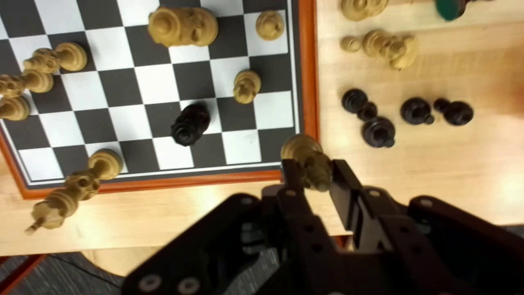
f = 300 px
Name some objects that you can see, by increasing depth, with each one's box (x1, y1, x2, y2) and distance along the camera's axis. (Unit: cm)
black chess piece: [171, 104, 210, 146], 26.6 cm
chessboard: [0, 0, 318, 199], 29.9 cm
black chess piece: [434, 98, 474, 126], 30.5 cm
black chess piece: [342, 88, 368, 113], 32.4 cm
black chess piece: [400, 97, 434, 125], 32.7 cm
black chess piece: [357, 102, 378, 122], 32.8 cm
black chess piece: [362, 117, 395, 148], 33.2 cm

